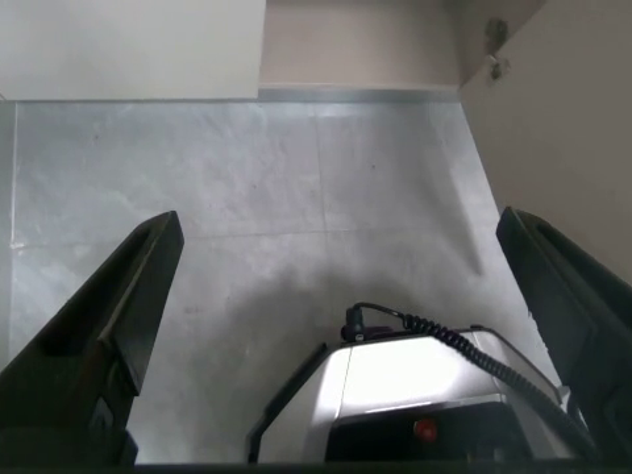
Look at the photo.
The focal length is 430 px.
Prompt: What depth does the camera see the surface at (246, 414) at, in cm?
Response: 77.7

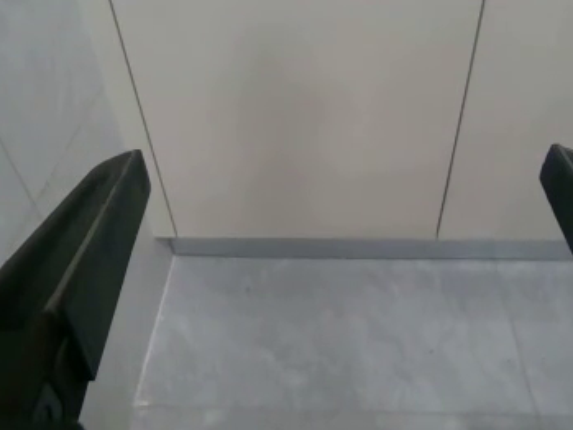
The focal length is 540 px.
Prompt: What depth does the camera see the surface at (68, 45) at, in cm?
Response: 54.2

